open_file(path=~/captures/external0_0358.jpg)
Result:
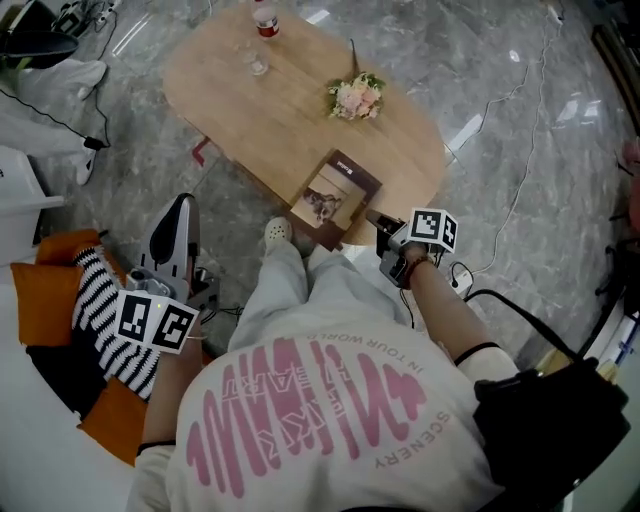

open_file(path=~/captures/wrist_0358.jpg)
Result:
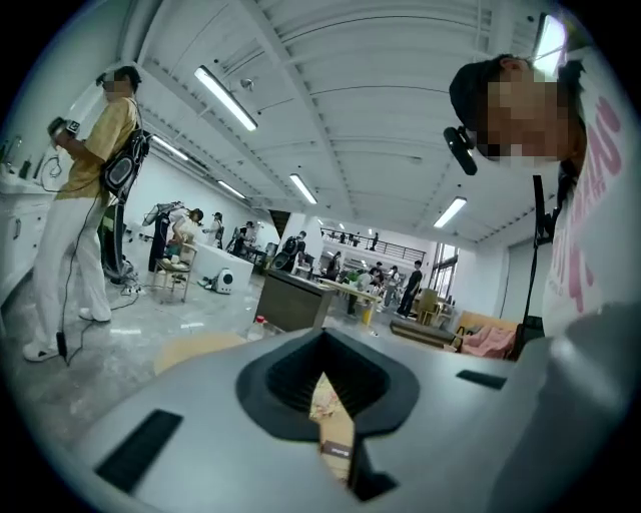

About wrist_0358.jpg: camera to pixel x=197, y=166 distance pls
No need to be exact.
From the lens, pixel x=197, y=166 is about 10 feet away.
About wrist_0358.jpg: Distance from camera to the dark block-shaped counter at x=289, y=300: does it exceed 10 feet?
no
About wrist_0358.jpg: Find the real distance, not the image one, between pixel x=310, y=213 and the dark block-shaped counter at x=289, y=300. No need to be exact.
The Euclidean distance from pixel x=310, y=213 to the dark block-shaped counter at x=289, y=300 measures 10 feet.
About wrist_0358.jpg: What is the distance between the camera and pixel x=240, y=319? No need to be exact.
The distance from the camera to pixel x=240, y=319 is 5 feet.
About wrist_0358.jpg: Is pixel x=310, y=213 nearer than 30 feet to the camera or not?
yes
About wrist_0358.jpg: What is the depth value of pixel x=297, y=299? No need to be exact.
The photo places pixel x=297, y=299 at a depth of 5 feet.
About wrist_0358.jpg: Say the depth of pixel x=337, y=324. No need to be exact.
Pixel x=337, y=324 appears at a camera distance of 8 feet.
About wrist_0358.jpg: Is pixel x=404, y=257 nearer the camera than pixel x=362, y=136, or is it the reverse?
Checking pixel x=404, y=257 against pixel x=362, y=136, the one with less depth is pixel x=362, y=136.
